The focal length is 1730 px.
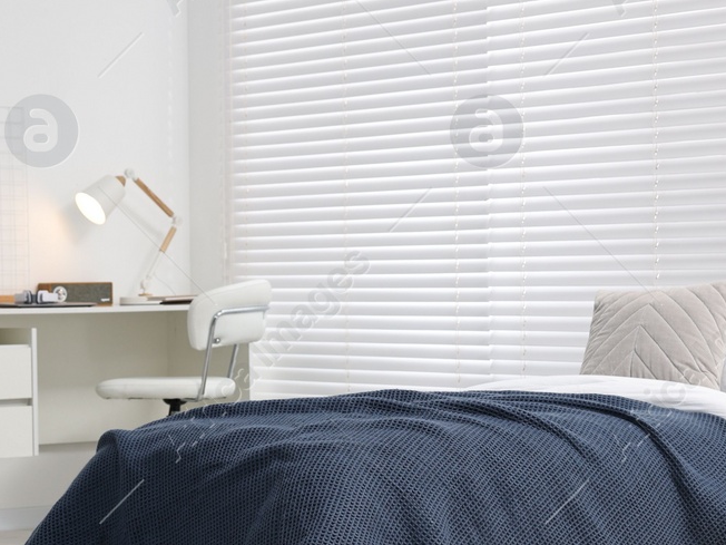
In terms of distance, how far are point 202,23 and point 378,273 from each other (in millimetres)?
1332

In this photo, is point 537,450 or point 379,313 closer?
point 537,450

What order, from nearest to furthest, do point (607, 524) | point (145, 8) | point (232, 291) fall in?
point (607, 524)
point (232, 291)
point (145, 8)

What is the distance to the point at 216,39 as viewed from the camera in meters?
6.71

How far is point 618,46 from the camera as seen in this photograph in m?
5.38

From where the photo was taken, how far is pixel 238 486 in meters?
3.33

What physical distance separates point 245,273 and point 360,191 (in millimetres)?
645

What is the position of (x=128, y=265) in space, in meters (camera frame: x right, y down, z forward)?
(-0.89, -0.03, 6.54)

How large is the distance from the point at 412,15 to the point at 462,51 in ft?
0.96

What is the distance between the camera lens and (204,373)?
17.8ft

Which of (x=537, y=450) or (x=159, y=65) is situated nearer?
(x=537, y=450)

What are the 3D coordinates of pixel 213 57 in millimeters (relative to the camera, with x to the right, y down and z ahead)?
(-582, -833, 6717)

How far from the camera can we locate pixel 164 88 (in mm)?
6731

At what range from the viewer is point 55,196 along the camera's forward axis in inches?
250

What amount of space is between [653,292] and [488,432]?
1265mm

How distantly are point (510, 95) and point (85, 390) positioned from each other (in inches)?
76.7

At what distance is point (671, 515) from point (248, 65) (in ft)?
11.3

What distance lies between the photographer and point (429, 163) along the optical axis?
19.7 ft

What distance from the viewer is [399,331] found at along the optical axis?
19.9ft

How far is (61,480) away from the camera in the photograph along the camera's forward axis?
249 inches

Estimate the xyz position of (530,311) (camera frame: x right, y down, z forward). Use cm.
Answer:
(54, 13, 561)

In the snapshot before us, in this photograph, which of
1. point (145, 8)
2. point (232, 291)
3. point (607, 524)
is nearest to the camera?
point (607, 524)

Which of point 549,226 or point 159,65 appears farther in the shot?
point 159,65
